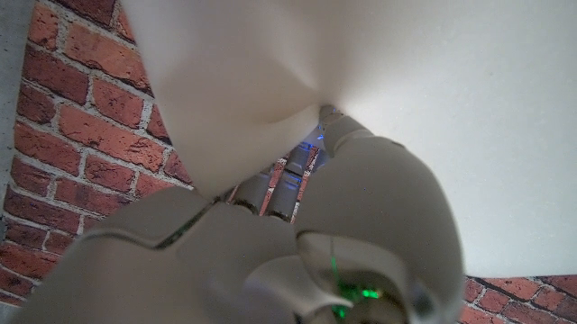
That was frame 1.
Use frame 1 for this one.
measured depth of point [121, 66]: 0.362 metres
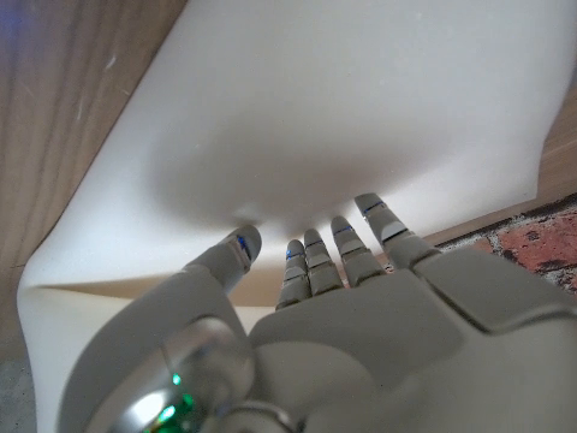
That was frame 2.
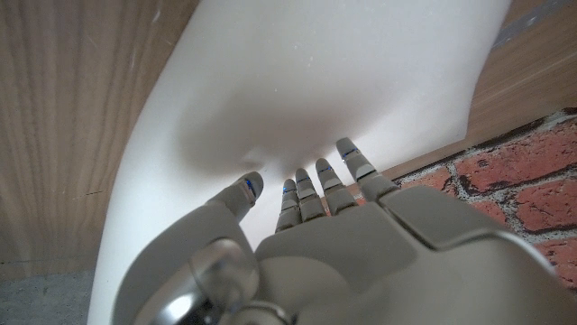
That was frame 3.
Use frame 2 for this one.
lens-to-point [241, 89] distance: 0.104 metres
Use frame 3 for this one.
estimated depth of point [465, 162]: 0.356 metres
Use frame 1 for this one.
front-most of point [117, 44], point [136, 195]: Point [117, 44]
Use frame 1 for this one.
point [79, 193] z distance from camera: 0.423 metres
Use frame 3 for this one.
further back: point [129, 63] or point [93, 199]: Point [93, 199]
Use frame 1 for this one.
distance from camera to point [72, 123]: 0.383 metres
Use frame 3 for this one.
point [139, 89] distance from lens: 0.119 metres
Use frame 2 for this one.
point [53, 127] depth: 0.115 metres
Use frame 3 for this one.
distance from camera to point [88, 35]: 0.092 metres
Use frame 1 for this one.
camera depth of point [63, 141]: 0.391 metres
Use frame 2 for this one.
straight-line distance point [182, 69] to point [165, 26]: 0.012 metres
